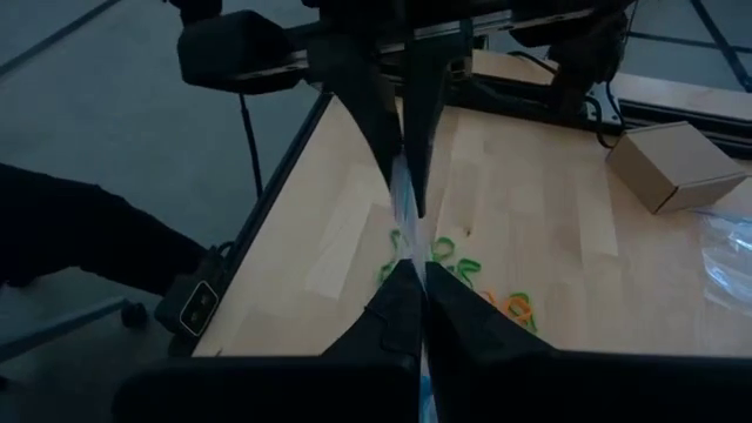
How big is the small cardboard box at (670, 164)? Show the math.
Real size ≈ 12.8 cm
Edges: (635, 129), (708, 203)
Apparent size = √((708 - 635)² + (203 - 129)²) = 104 px
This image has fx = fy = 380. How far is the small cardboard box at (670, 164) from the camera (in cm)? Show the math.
Distance = focal length · real size / apparent size = 380 · 12.8 / 104 = 46.8 cm
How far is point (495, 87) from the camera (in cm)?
62.1
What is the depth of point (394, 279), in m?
0.090
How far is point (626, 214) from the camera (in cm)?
48.7
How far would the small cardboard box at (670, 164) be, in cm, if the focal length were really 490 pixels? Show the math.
Distance = focal length · real size / apparent size = 490 · 12.8 / 104 = 60.3 cm
